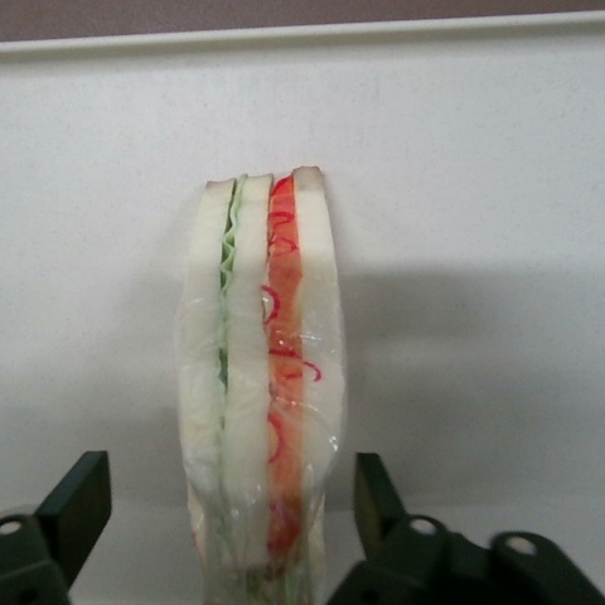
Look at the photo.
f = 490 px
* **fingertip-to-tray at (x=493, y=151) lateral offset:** right 9.8 cm
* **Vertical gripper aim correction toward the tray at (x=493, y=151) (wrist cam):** up
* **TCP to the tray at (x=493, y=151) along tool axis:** 4.3 cm
